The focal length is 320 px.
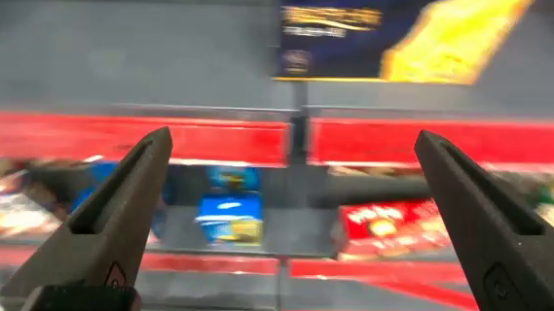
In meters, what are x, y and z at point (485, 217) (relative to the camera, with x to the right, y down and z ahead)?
(0.055, 0.016, 0.084)

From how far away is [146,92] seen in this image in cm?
24.0

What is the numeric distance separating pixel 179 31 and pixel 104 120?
0.107m

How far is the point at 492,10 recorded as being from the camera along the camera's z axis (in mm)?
192

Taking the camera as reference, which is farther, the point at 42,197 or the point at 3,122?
the point at 42,197

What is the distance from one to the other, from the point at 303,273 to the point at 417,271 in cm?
20.3

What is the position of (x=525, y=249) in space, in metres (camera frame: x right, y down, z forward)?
(0.057, 0.022, 0.073)

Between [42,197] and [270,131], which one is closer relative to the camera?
[270,131]

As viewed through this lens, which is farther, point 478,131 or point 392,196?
point 392,196

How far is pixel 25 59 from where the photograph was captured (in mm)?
260

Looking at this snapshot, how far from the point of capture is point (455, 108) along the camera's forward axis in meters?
0.232

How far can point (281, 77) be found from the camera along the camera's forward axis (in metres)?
0.243

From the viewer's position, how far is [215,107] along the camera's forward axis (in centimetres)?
23.3

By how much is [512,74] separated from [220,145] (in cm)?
23.9

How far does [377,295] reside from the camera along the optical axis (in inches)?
31.28

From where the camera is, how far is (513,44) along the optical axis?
10.71 inches

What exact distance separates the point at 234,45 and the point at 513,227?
0.792 feet
